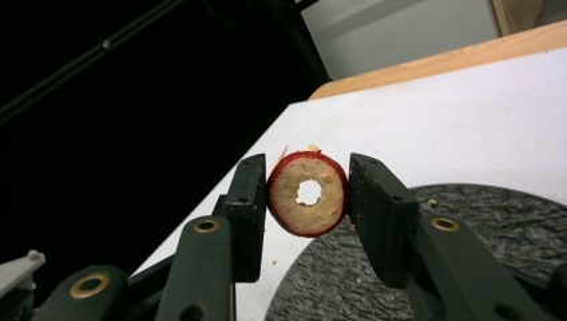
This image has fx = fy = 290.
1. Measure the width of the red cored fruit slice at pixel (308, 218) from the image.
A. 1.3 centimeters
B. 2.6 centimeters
B.
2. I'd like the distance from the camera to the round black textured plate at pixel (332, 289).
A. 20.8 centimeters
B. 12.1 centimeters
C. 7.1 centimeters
A.
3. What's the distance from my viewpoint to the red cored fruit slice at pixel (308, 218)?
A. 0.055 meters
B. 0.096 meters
B.
